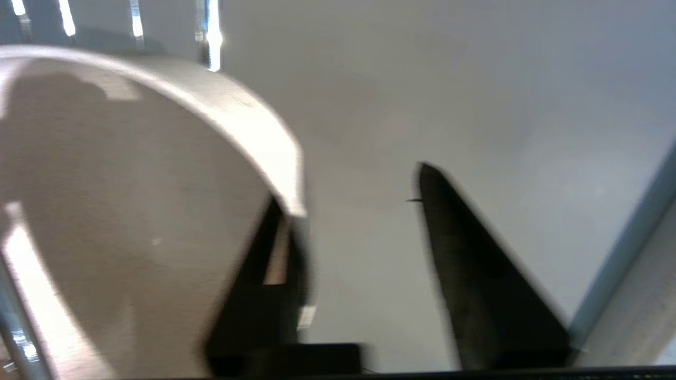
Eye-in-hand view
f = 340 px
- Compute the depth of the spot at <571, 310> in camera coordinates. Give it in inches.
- 7.9 inches
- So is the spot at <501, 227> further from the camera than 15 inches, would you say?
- No
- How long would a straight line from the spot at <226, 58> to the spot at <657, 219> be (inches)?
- 9.5 inches
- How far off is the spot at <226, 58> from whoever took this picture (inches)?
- 7.9 inches
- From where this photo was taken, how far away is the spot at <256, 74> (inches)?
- 7.9 inches
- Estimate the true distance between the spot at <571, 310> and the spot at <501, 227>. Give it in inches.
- 2.7 inches
